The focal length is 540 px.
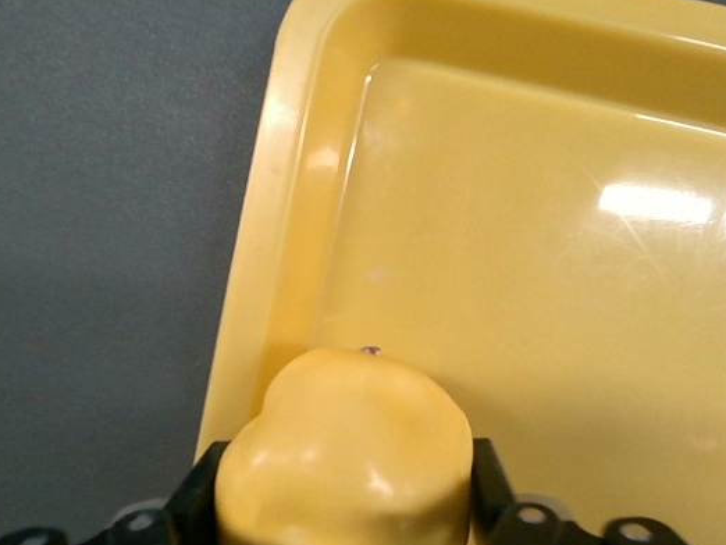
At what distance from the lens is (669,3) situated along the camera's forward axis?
5.94 inches

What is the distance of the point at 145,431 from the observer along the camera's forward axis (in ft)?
0.631

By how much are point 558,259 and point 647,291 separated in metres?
0.033

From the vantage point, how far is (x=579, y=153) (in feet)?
0.586

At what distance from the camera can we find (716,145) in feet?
0.581

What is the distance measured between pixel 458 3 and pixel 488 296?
9.1cm

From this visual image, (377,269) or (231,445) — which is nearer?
(231,445)

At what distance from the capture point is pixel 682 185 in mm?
178

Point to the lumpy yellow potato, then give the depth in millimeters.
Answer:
(348, 477), 129 millimeters

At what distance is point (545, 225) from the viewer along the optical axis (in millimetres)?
180

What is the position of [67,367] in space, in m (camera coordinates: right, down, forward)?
(-0.104, 0.034, 0.192)

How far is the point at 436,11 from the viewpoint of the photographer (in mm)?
160

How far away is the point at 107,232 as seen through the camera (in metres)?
0.190

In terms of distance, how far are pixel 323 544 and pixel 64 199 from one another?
0.145 meters

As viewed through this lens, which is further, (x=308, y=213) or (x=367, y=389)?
(x=308, y=213)

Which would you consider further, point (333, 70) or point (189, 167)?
point (189, 167)

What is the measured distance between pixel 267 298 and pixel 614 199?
119mm

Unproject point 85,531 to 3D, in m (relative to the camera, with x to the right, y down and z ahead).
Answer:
(-0.099, 0.093, 0.194)
